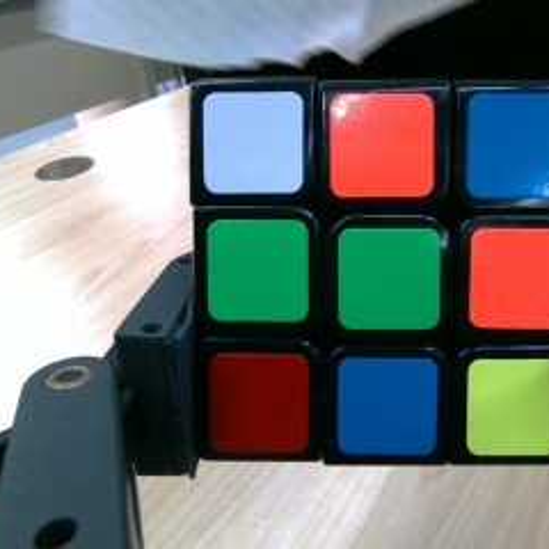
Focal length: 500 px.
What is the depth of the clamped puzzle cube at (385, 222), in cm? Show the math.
Actual size ~ 5.9 cm
Edge pixels: (385, 81), (385, 463)
Size in pixels = 463 - 81 = 382 px
Depth = focal length * actual size / size in pixels = 500 * 5.9 / 382 = 7.7 cm
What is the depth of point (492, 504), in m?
0.169
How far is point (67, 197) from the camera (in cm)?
38.4
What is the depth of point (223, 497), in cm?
17.8
